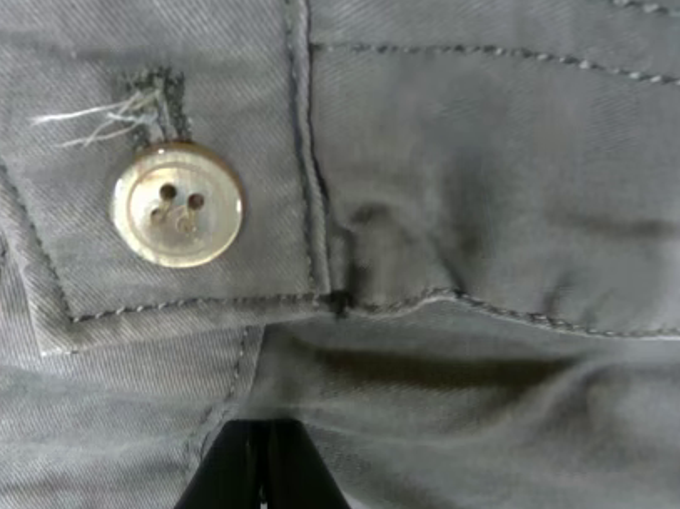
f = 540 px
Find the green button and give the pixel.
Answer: I don't see any green button in this image.
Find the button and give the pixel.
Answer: column 176, row 204
